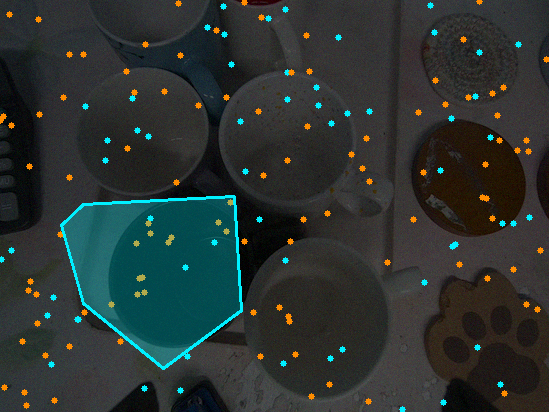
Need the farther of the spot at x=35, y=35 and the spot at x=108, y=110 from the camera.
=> spot at x=35, y=35
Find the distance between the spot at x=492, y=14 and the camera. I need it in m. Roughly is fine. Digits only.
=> 0.33
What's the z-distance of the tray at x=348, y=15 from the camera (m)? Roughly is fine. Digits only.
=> 0.33
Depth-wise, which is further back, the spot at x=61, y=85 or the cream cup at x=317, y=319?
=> spot at x=61, y=85
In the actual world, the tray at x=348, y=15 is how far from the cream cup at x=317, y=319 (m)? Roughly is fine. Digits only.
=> 0.31
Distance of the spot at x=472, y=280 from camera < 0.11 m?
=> no
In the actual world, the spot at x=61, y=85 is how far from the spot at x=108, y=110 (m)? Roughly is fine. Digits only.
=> 0.14
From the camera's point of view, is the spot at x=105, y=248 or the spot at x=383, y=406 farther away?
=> spot at x=105, y=248
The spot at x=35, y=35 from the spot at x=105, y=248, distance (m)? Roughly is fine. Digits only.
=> 0.23
